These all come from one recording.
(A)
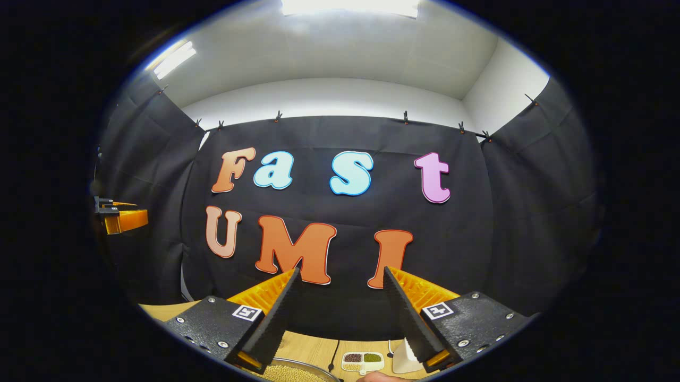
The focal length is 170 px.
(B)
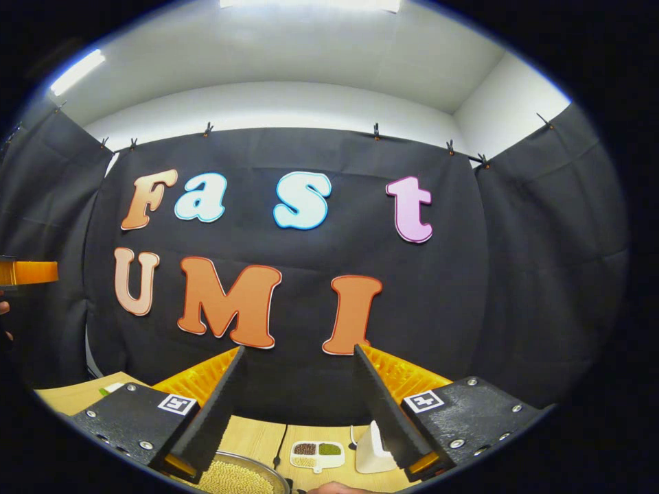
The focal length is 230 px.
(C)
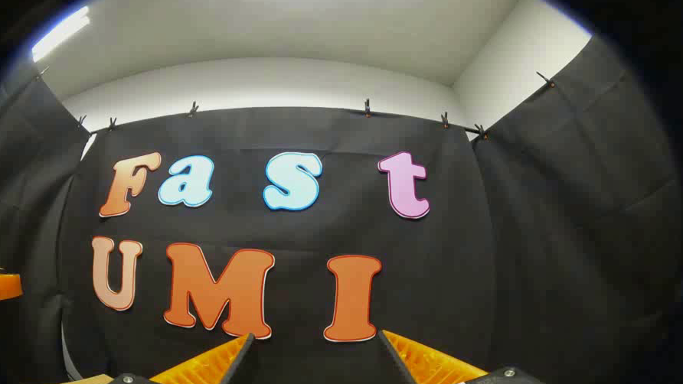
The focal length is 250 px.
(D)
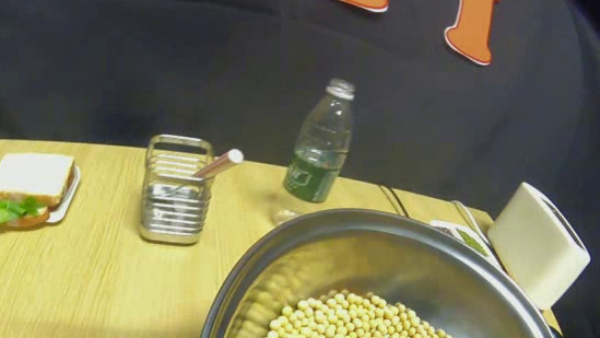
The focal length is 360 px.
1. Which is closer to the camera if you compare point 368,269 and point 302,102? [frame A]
point 368,269
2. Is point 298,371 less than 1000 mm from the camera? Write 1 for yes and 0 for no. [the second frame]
1
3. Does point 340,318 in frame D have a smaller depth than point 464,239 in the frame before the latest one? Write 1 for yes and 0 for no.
1
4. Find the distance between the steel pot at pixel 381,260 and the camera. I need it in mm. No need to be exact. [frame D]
224
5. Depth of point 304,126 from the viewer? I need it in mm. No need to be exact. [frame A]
809
